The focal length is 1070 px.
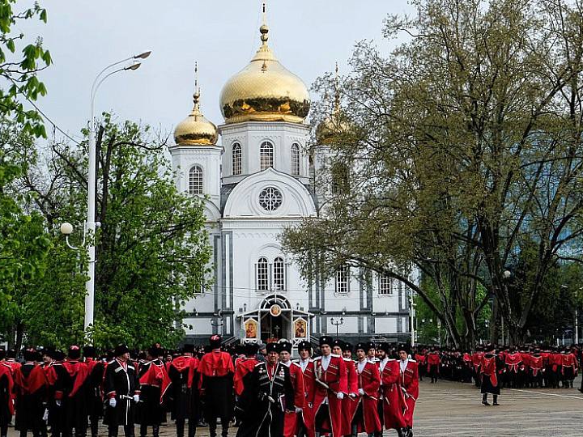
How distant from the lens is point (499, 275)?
115 feet

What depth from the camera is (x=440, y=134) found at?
33678mm

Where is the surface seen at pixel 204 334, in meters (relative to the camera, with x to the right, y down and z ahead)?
(-5.76, 7.69, 70.91)

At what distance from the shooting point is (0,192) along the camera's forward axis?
697 inches

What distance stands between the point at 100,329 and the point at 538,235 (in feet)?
66.5

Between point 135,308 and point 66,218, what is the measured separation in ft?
11.4

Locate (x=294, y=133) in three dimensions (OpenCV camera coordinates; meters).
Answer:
(0.20, -5.87, 74.31)

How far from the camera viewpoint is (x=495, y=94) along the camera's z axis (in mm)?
32747

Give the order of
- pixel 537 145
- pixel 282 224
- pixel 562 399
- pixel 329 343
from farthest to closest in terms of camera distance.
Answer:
pixel 282 224, pixel 537 145, pixel 562 399, pixel 329 343

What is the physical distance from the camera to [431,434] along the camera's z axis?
58.8 ft

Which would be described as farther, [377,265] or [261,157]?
[261,157]

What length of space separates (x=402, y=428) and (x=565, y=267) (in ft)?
116

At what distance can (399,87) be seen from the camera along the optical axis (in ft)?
114

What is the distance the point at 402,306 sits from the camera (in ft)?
237

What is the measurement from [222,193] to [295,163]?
559 centimetres

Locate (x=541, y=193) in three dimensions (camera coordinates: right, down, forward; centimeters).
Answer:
(858, -88, 3685)

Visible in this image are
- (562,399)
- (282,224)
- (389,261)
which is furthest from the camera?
(282,224)

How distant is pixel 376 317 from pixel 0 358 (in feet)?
176

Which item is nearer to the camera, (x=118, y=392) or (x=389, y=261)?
(x=118, y=392)

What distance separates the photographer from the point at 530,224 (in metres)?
36.5

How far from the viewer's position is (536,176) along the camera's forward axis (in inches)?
1357

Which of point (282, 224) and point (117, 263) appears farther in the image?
point (282, 224)

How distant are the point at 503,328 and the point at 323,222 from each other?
1065cm
